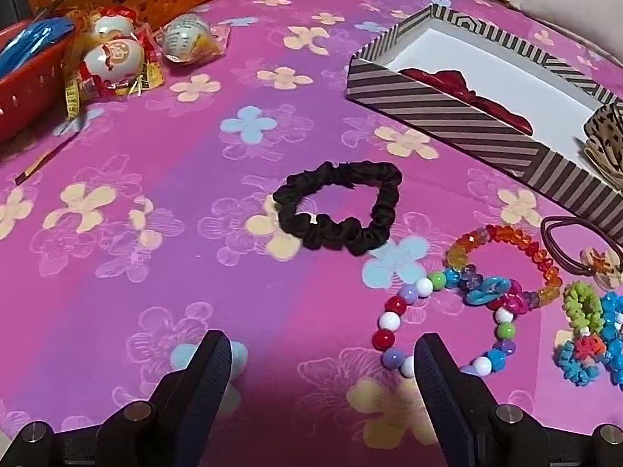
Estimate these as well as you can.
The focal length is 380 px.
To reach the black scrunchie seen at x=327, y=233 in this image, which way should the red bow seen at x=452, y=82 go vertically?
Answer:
Down
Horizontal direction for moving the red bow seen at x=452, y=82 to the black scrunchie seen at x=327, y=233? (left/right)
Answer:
Left
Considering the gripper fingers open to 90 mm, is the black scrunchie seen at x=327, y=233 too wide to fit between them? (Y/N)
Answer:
N
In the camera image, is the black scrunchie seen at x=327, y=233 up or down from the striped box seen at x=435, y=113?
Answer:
Down
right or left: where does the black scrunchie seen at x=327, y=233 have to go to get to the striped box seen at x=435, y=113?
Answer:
Right
